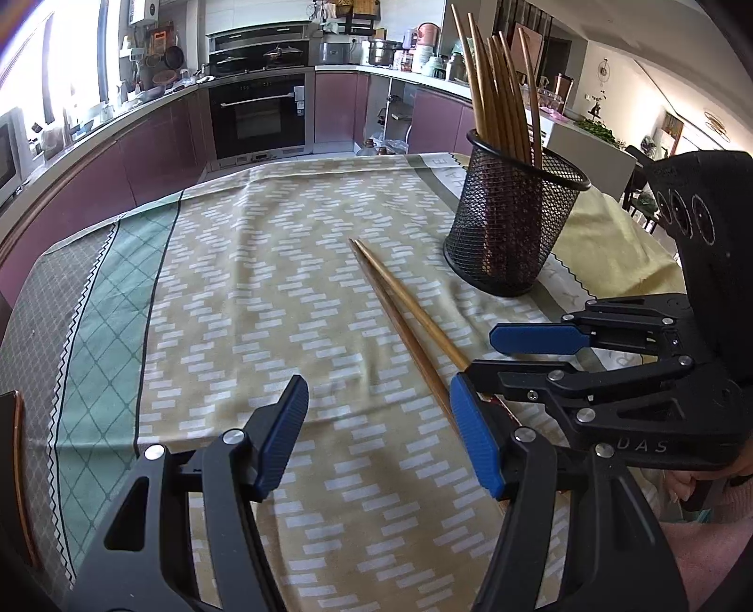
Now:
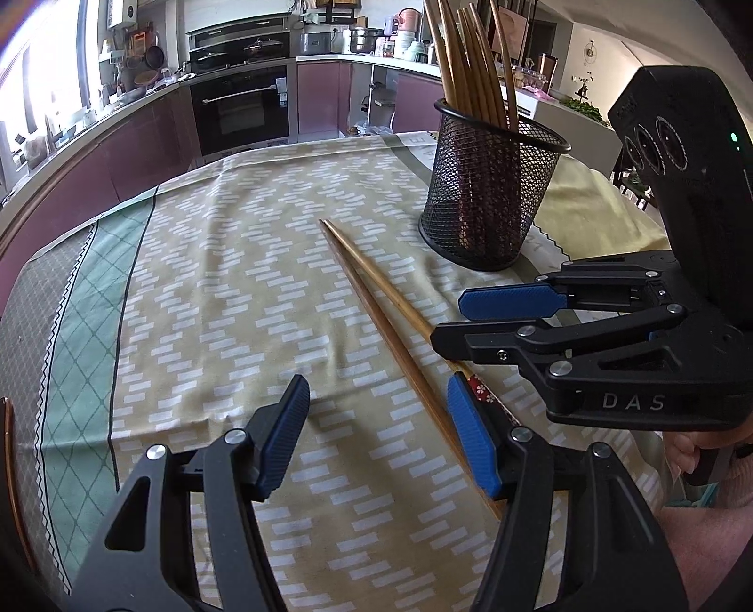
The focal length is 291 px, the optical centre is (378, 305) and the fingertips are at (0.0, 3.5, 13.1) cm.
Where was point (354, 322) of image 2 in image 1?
[385, 341]
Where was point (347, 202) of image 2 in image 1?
[374, 222]
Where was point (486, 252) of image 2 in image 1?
[507, 278]
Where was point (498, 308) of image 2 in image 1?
[526, 343]
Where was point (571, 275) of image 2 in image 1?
[595, 316]
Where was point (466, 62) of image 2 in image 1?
[495, 91]
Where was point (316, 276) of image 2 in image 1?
[347, 295]
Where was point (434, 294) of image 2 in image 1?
[459, 318]
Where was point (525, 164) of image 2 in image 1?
[547, 197]
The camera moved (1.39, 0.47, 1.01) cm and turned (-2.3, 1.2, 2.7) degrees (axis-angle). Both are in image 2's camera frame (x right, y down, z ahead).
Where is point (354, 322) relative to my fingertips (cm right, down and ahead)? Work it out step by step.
In image 1: (385, 341)
Lens distortion: small
Corrected for the turn = (385, 341) rotated by (2.3, -1.2, -2.7) degrees = (380, 329)
Shift in x = 380 - 354 = 26 px
Pixels from centre = 380 - 378 = 2 px
Depth = (focal length * move right - pixels from centre * move ahead) / shift = (291 * 1.39 - 2 * 1.01) / 26 = (404.49 - 2.02) / 26 = 402.47 / 26 = 15.5 cm
Right of the camera = (x - centre x) * depth / focal length = (354 - 378) * 15.5 / 291 = -1.3 cm
Down from the camera = (y - centre y) * depth / focal length = (322 - 305) * 15.5 / 291 = 0.9 cm
From the fingertips = (right, down, depth) - fingertips = (-1.3, 0.9, 15.5) - (0.0, 3.5, 13.1) = (-1.3, -2.6, 2.4) cm
Would closing now pinch that exact spot? no
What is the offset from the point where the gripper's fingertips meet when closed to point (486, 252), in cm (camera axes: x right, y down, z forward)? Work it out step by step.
In image 1: (507, 278)
Lens distortion: too large to triangulate
Depth by eye: about 18.0 cm
Right of the camera: about 7.1 cm
Down from the camera: about -3.5 cm
From the fingertips = (right, down, depth) - fingertips = (7.1, -3.5, 18.0) - (0.0, 3.5, 13.1) = (7.1, -7.0, 4.9) cm
Would closing now pinch that exact spot? no
